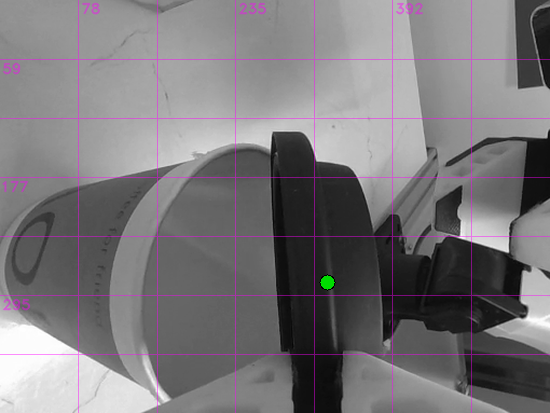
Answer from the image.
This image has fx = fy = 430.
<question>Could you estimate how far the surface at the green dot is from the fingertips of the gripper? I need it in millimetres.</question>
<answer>25 millimetres.</answer>
